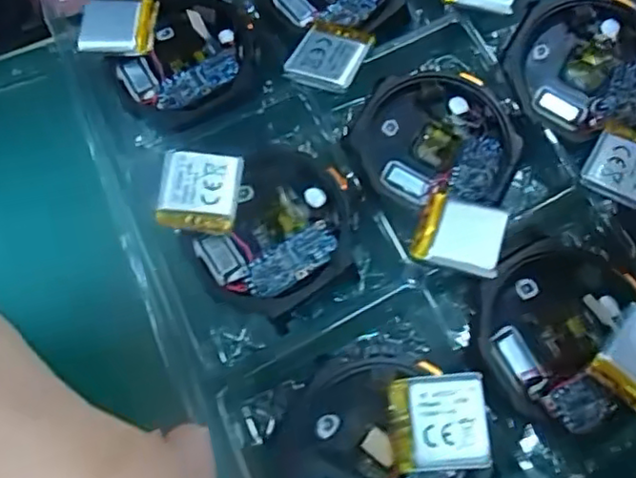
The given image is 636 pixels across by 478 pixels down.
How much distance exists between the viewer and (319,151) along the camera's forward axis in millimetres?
190

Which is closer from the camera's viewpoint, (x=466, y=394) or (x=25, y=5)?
(x=466, y=394)

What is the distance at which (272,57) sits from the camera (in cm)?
20.0

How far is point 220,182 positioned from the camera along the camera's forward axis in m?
0.18

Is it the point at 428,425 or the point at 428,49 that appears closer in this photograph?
the point at 428,425

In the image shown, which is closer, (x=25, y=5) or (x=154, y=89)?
(x=154, y=89)

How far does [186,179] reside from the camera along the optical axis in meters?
0.18

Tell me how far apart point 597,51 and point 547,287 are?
0.266 ft

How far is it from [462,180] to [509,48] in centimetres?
5.1

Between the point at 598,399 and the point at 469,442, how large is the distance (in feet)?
0.12

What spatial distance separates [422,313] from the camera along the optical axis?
16.6cm

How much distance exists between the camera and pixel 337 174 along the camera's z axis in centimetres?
18.3

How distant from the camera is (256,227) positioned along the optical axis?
0.620ft

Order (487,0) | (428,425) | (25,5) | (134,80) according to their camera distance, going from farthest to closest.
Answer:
(25,5)
(134,80)
(487,0)
(428,425)

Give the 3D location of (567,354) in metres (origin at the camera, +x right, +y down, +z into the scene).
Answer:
(0.070, 0.032, 0.168)

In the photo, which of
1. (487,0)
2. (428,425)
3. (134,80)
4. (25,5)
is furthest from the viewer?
(25,5)

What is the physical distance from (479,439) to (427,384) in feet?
0.06

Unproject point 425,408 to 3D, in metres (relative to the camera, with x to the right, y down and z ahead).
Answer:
(0.027, 0.041, 0.154)

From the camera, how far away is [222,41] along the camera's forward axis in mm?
207

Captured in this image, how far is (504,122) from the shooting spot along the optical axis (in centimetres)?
18.3

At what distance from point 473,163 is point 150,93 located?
107mm

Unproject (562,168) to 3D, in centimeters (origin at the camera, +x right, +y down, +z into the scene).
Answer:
(7.4, -2.1, 17.6)

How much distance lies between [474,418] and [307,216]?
7.4cm
